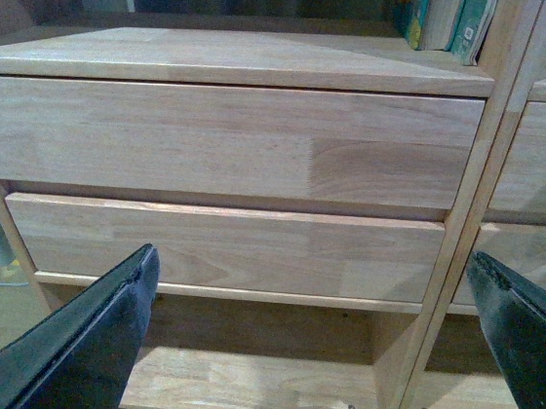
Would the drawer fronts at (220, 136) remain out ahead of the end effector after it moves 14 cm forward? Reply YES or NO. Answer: YES
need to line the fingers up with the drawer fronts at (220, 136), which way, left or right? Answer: Left
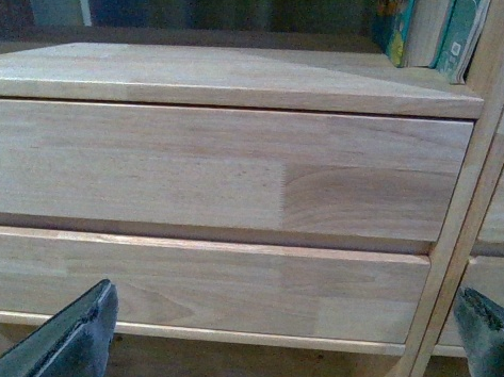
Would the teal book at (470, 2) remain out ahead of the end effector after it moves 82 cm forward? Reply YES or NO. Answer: NO
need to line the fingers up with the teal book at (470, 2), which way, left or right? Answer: Right
